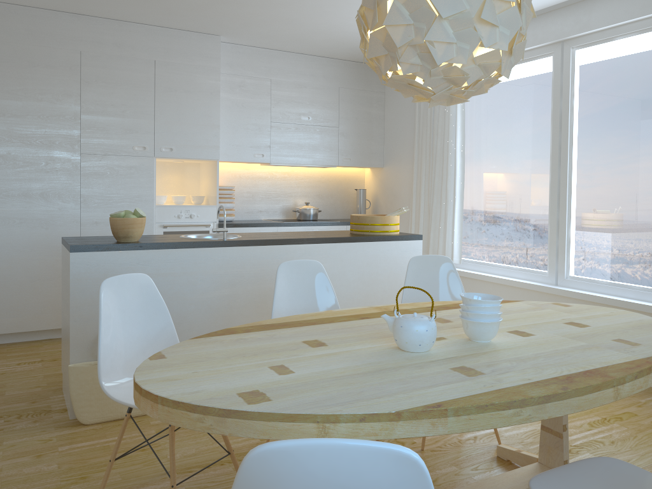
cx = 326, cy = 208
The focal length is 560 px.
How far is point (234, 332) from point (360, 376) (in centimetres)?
66

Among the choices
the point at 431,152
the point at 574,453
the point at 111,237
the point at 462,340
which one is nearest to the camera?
the point at 462,340

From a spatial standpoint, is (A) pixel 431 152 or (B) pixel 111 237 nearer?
(B) pixel 111 237

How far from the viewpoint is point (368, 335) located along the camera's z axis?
6.84 ft

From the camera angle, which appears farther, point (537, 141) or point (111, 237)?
point (537, 141)

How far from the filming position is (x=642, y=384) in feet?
5.63

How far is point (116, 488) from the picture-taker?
236cm

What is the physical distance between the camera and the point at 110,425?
2.99m

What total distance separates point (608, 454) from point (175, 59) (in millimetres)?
4379

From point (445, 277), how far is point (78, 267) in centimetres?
204

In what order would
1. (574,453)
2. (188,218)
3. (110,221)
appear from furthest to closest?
(188,218), (110,221), (574,453)

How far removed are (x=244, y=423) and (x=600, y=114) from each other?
3.78m

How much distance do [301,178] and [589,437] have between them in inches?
162

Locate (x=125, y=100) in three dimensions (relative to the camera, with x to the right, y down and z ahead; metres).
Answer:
(-1.73, -0.94, 4.86)

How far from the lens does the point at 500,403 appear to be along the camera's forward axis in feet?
4.69

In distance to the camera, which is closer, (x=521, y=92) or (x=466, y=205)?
(x=521, y=92)

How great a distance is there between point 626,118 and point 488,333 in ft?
9.03

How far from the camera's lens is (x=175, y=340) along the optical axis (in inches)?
97.3

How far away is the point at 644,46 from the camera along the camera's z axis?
3.86 metres

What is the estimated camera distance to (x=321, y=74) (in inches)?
236

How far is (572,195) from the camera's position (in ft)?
14.3

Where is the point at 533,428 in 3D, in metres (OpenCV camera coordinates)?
(1.12, 1.18, 3.04)

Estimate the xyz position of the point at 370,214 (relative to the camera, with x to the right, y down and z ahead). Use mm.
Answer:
(353, 47, 4490)
